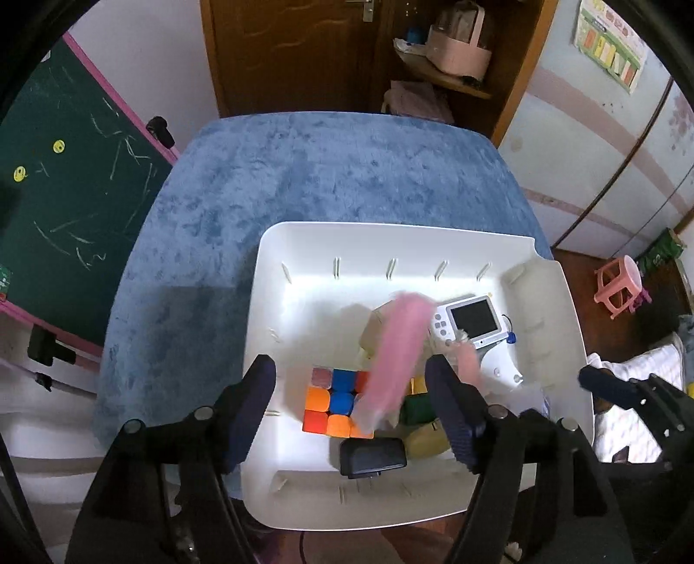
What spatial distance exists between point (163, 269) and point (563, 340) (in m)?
0.48

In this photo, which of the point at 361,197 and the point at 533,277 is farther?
the point at 361,197

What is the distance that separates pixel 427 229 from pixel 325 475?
24.6 centimetres

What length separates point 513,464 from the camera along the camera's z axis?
0.162 ft

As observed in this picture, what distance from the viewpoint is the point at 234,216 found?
329 millimetres

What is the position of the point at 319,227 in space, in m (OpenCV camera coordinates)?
(-0.025, -0.055, 0.225)

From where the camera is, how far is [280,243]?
0.23 meters

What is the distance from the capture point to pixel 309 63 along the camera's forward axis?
0.94 metres

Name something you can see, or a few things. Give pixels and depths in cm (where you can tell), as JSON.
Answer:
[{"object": "blue-covered table", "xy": [325, 174], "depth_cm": 37.5}, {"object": "colour cube", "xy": [332, 404], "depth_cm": 18.8}, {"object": "white bin", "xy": [269, 304], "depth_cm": 23.4}, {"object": "pink hair roller", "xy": [397, 352]}, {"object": "chalkboard", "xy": [65, 195]}]

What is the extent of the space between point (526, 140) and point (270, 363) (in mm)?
1048

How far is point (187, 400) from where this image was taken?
22.3 centimetres

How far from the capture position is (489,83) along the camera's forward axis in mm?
601

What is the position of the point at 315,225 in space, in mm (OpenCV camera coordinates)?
(-28, -55, 223)

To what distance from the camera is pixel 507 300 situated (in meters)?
0.30

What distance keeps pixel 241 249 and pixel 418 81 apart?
130.3 centimetres

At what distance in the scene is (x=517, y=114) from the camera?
59.6 cm

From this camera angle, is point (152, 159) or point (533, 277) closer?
point (533, 277)

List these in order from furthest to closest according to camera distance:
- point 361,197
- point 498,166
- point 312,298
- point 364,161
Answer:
1. point 498,166
2. point 364,161
3. point 361,197
4. point 312,298
